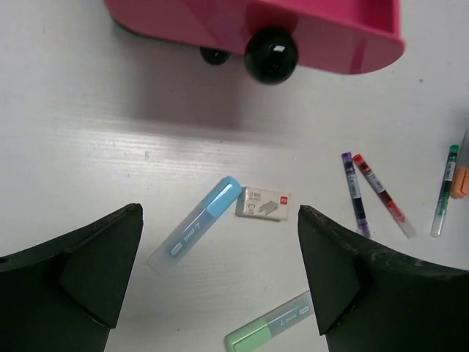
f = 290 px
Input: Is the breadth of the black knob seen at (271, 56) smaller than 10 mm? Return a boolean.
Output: false
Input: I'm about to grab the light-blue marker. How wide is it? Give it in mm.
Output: roughly 24 mm
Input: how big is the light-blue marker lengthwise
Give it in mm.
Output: roughly 119 mm
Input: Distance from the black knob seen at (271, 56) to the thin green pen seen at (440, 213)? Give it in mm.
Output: roughly 399 mm
